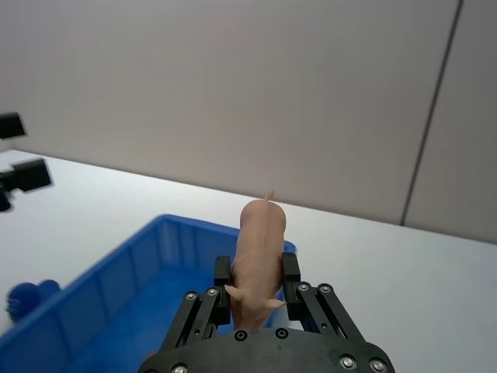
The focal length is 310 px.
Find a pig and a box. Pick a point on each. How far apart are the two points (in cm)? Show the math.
Pig: pixel (259, 249), depth ~ 16.0 cm
Box: pixel (109, 271), depth ~ 30.9 cm
Offset in the image plane ~ 15.6 cm
Depth offset = 30.9 - 16.0 = 14.9 cm
Total distance = sqrt(offset in the image plane**2 + depth offset**2) = sqrt(15.6**2 + 14.9**2) = 21.6 cm
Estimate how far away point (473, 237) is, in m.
0.474
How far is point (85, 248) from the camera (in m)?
0.448
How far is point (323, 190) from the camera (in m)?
0.542
